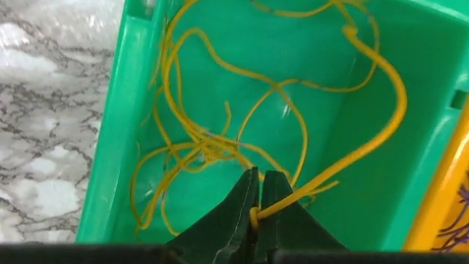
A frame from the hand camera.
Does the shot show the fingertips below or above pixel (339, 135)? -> below
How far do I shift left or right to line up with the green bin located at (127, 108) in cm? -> left 3.9
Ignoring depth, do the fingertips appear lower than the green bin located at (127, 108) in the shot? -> yes
